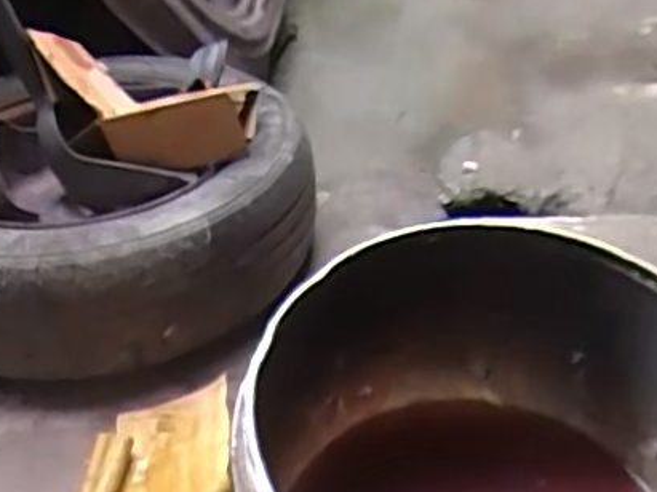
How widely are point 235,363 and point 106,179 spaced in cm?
27.9

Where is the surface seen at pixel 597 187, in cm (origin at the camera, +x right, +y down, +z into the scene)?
(41.1, -8.9, 141.9)

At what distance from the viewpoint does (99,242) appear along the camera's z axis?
38.30 inches

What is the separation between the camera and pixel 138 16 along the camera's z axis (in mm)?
1409

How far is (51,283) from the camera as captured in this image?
3.193ft

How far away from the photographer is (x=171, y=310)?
3.336 feet

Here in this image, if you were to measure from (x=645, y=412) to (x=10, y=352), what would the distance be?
707mm

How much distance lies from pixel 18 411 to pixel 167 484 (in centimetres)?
23.9

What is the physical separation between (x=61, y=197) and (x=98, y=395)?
285 mm

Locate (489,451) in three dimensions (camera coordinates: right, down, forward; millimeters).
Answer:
(132, 168, 751)

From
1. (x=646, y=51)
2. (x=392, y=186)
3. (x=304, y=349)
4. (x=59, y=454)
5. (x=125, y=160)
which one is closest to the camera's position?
(x=304, y=349)

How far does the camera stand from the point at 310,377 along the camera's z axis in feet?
2.18

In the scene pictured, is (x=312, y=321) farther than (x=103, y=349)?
No

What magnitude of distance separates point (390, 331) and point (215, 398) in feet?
1.17

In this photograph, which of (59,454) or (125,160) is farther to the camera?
(125,160)

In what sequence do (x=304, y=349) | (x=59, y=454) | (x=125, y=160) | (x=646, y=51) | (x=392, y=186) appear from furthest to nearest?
(x=646, y=51) → (x=392, y=186) → (x=125, y=160) → (x=59, y=454) → (x=304, y=349)

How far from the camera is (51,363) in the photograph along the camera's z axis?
3.480 ft

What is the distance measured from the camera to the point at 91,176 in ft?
3.65

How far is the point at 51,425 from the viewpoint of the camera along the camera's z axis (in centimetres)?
102.3

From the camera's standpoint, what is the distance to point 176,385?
1.06m

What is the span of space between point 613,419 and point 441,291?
16.8cm

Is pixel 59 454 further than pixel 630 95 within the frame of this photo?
No

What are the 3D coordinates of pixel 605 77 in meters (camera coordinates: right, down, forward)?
(0.504, -0.307, 1.688)
